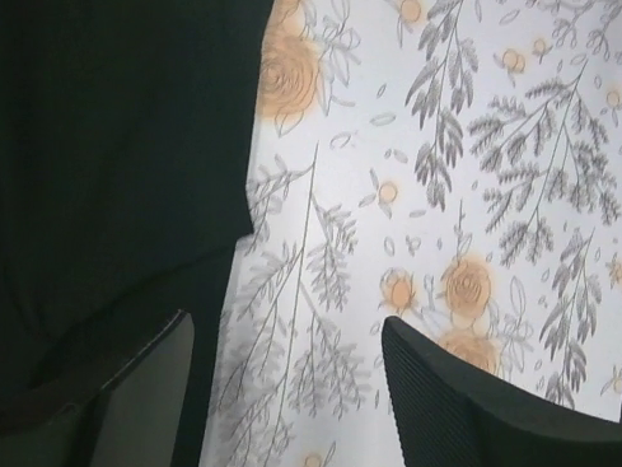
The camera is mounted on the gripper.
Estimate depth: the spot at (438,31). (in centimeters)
It's 25.4 centimeters away.

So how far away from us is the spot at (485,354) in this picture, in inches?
I'd say 10.1 inches.

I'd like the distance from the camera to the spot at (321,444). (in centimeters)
Around 22.7 centimeters.

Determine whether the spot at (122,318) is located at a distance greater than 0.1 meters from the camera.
Yes.

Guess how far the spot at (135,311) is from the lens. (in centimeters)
I'd estimate 18.8 centimeters.

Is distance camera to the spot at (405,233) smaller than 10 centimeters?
No.

